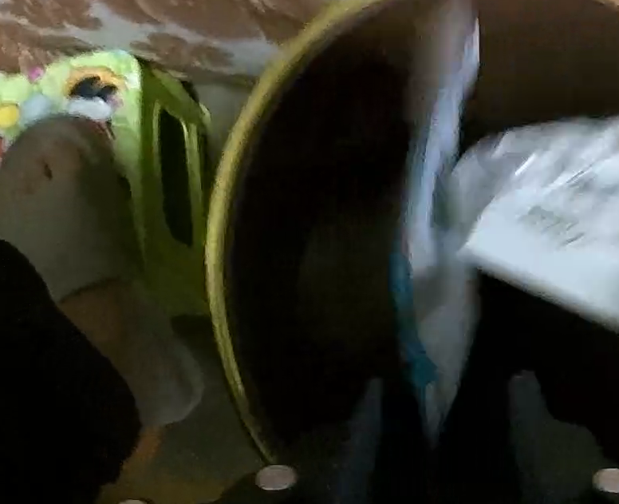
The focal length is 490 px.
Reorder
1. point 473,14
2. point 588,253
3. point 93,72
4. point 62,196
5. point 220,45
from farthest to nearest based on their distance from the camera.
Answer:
point 93,72
point 62,196
point 220,45
point 473,14
point 588,253

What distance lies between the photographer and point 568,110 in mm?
236

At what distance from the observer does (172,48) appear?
1.130 ft

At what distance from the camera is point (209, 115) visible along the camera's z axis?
62.7 centimetres

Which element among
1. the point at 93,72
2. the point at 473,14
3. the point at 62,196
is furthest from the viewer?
the point at 93,72

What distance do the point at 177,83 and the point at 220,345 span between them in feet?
1.48

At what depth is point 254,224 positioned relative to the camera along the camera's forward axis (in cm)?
15.9

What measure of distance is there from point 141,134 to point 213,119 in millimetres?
228

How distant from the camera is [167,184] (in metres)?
0.48

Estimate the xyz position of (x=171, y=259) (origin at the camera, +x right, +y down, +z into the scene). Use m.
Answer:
(-0.137, 0.006, 0.470)

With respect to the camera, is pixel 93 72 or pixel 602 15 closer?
pixel 602 15

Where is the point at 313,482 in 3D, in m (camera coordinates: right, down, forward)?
(-0.001, 0.040, 0.080)

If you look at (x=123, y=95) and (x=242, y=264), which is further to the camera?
(x=123, y=95)

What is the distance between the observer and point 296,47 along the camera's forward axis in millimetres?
146

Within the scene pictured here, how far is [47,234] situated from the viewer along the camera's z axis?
32.2 centimetres

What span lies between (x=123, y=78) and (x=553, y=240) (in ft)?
1.30

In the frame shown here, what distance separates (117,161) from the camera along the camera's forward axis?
0.40 metres

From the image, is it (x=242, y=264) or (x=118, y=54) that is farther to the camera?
(x=118, y=54)

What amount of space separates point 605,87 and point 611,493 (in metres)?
0.21

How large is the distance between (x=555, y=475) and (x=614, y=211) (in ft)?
0.36

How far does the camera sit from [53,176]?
1.125 ft

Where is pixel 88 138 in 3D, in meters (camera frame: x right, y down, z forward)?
(-0.192, -0.093, 0.380)

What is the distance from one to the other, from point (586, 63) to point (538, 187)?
0.10 metres
